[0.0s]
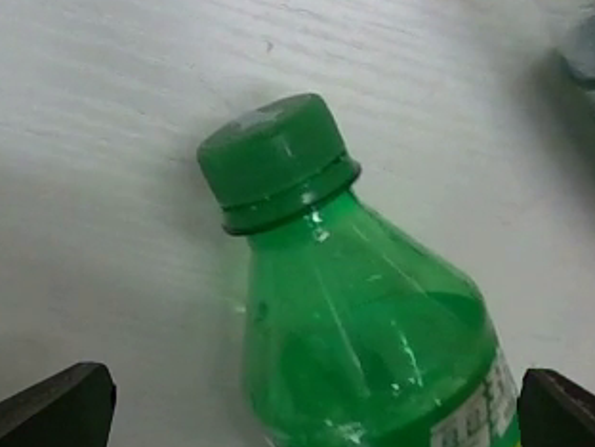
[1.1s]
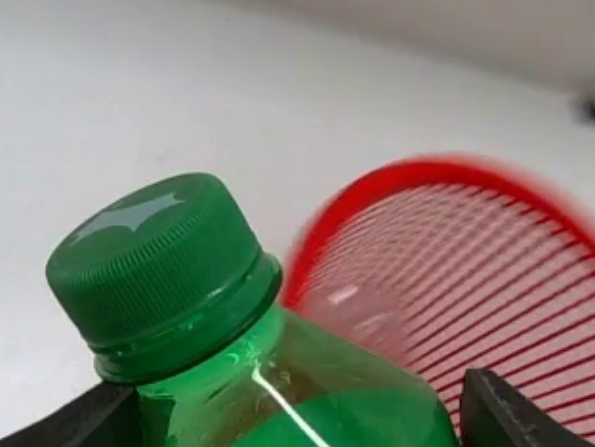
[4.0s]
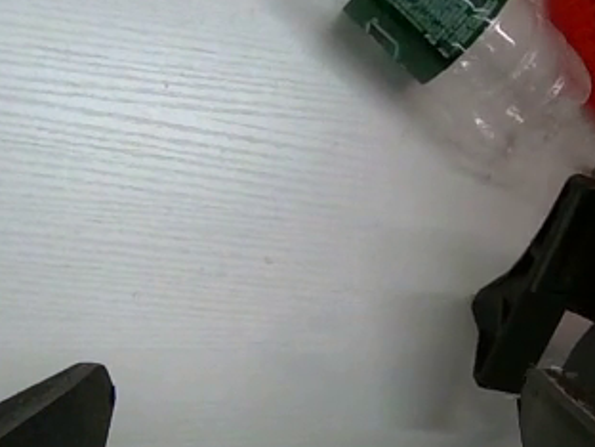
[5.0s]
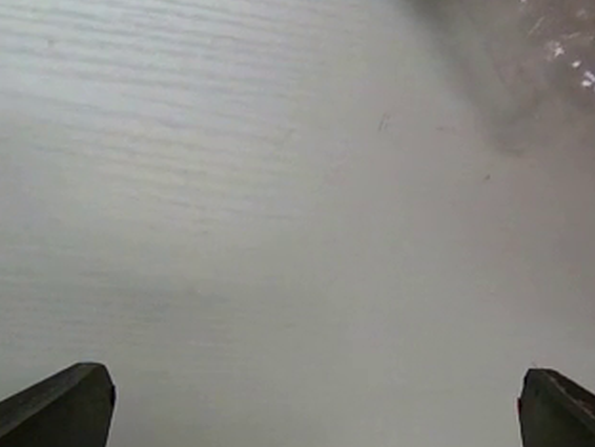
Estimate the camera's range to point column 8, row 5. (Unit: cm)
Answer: around 24.2cm
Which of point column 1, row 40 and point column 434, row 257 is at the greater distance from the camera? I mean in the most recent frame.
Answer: point column 434, row 257
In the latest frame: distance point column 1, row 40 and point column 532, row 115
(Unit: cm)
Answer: around 20.2cm
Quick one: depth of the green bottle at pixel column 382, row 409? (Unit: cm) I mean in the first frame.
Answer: around 14.8cm
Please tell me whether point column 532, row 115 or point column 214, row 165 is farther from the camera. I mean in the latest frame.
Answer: point column 532, row 115
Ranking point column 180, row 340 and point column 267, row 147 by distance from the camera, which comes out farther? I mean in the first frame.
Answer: point column 180, row 340
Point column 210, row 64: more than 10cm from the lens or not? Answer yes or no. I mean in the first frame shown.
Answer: yes
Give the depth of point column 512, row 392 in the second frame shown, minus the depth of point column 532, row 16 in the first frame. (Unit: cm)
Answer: -7.2cm
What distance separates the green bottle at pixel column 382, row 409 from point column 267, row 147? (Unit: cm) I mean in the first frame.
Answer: around 5.7cm
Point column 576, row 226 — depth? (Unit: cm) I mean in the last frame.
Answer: around 33.1cm
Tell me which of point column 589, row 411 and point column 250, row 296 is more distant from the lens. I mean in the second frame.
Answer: point column 589, row 411
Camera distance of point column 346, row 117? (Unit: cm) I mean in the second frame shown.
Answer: around 67.3cm
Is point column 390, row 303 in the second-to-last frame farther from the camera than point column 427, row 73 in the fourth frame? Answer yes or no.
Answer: yes
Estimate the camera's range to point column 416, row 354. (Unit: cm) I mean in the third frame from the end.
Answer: around 48.4cm
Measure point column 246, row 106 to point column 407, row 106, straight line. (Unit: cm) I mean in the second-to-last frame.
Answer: around 8.5cm
